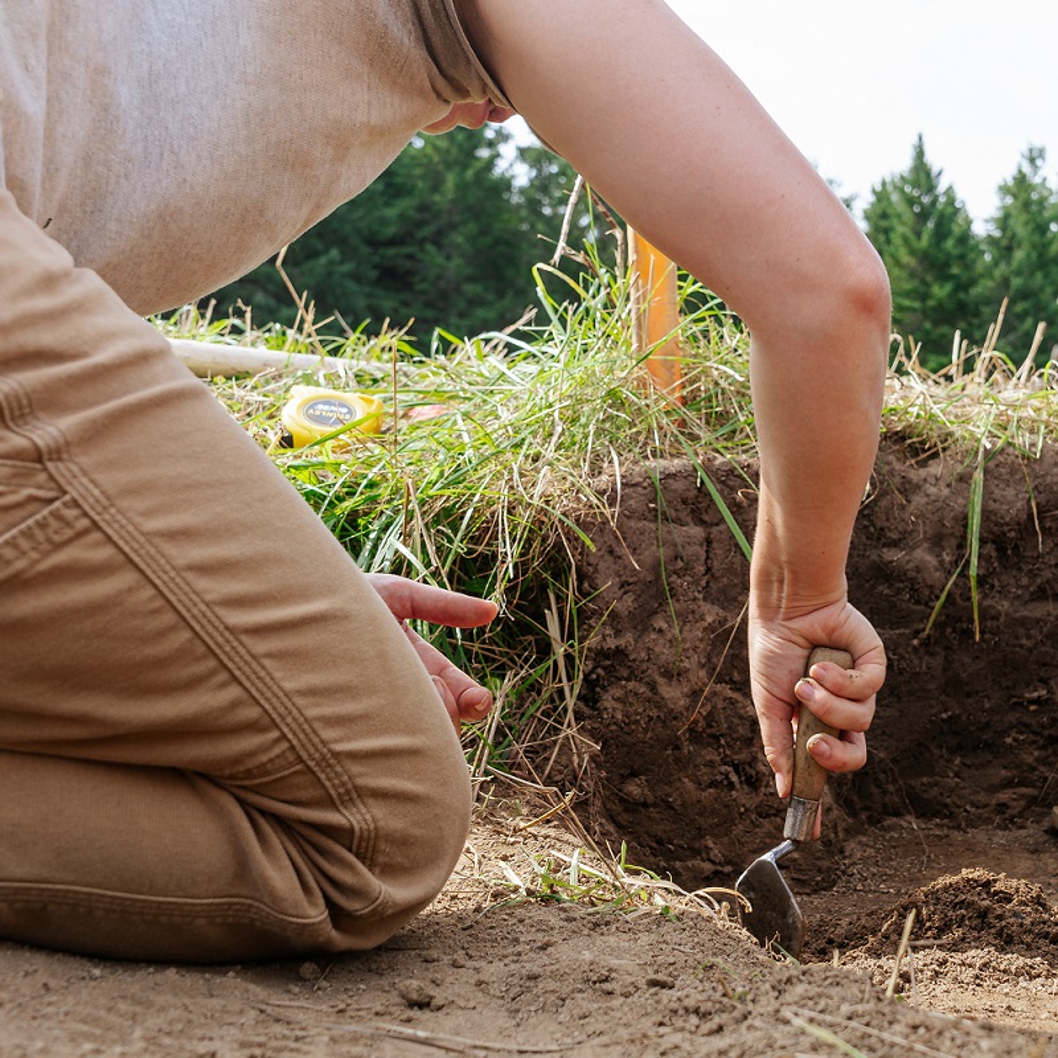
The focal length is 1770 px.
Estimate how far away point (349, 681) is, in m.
0.98
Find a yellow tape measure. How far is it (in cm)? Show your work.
Pixel: (328, 414)
Endpoints: (282, 415), (381, 411)
Size in the image = sqrt((381 - 282)^2 + (415 - 411)^2) = 99 px
Actual size: about 9.6 cm
Distance from the camera = focal length * actual size / size in the image = 1770 * 9.6 / 99 = 171.6 cm
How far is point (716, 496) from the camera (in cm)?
146.7
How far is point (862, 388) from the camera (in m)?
1.05
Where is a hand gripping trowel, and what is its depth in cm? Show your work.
Pixel: (796, 829)
Endpoints: (765, 946), (831, 650)
Size in the image = sqrt((831 - 765)^2 + (946 - 650)^2) = 303 px
Actual size: about 20.8 cm
Distance from the camera = focal length * actual size / size in the image = 1770 * 20.8 / 303 = 121.5 cm
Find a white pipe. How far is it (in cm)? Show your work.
Pixel: (249, 359)
Endpoints: (173, 352), (352, 365)
Size in the image = sqrt((352 - 173)^2 + (365 - 352)^2) = 179 px
Actual size: about 19.9 cm
Distance from the camera = focal length * actual size / size in the image = 1770 * 19.9 / 179 = 196.8 cm
